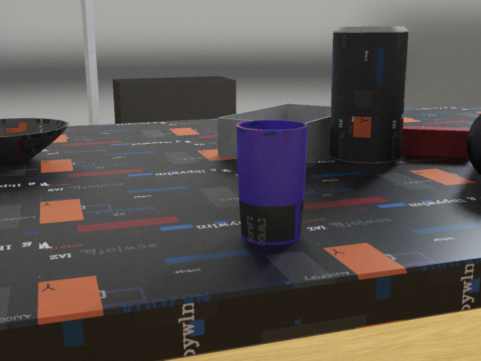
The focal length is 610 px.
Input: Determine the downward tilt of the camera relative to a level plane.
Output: 14 degrees
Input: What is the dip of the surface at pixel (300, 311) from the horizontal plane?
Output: 90 degrees
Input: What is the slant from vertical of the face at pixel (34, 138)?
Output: 42 degrees
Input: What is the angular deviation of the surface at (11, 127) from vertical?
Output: 46 degrees
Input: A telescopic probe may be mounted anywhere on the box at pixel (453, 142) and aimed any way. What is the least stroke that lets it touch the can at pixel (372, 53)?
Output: 10 millimetres
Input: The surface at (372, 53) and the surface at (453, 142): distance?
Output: 128 millimetres
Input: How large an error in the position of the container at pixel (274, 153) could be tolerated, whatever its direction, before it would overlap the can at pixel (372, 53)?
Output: 183 millimetres
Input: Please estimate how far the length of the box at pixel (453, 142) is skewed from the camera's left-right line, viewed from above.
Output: 16 degrees
